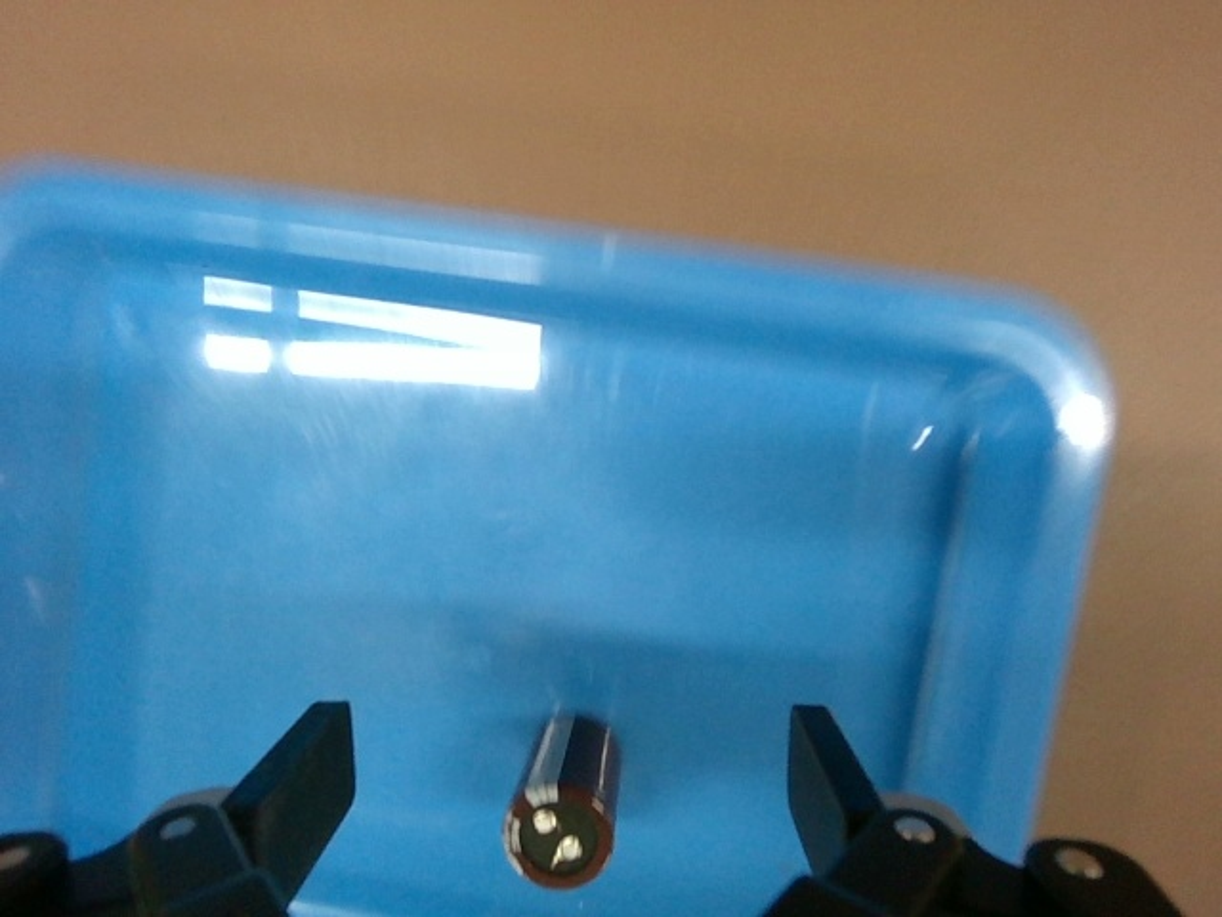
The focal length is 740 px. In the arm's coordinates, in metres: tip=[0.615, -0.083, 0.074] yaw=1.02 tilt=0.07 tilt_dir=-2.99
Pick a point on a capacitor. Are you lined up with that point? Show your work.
Capacitor: at (564, 805)
Where the gripper would land: (596, 648)
Gap right in the picture: about -0.006 m
Gap up in the picture: about -0.028 m
Picture right, in the arm's axes = (cos(yaw), sin(yaw)) = (cos(1.02), sin(1.02)) = (0.523, 0.852)
Picture up, in the arm's axes = (-sin(yaw), cos(yaw)) = (-0.852, 0.523)
Move = gap right * picture right + gap up * picture up = -0.006 * (0.523, 0.852) + (-0.028) * (-0.852, 0.523) = (0.021, -0.020) m
Target = tip + move = (0.615, -0.083) + (0.021, -0.020) = (0.636, -0.103) m
Length of the move = sqrt(0.021^2 + (-0.020)^2) = 0.029 m
Lined up (within 0.02 m)? 0.029 >= 0.02, so no
